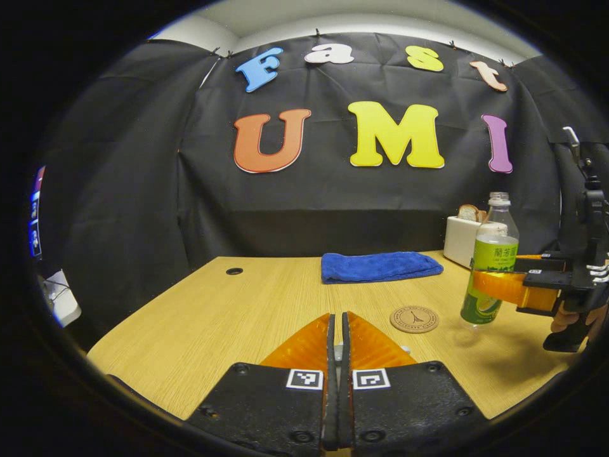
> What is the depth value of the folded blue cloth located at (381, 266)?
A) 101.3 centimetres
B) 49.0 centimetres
B) 49.0 centimetres
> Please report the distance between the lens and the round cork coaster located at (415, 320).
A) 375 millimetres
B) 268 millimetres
B) 268 millimetres
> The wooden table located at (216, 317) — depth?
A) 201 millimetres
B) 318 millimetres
B) 318 millimetres
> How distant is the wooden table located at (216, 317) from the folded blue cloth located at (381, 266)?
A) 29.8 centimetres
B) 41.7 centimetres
B) 41.7 centimetres
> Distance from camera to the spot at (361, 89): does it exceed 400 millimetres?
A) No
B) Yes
B) Yes
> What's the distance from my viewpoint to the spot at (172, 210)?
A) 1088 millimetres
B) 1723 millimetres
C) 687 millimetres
C) 687 millimetres
